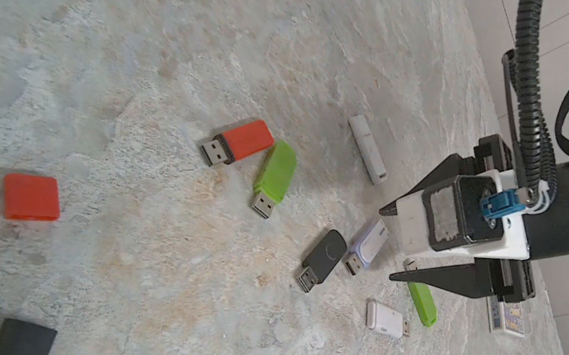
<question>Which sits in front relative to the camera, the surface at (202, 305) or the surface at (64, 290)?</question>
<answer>the surface at (64, 290)</answer>
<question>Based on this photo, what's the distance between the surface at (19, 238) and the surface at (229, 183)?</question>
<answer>0.103 metres</answer>
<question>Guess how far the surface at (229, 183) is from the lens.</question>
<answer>0.277 metres</answer>
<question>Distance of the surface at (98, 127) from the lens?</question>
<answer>0.239 metres</answer>
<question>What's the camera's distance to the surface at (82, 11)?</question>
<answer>0.255 metres</answer>
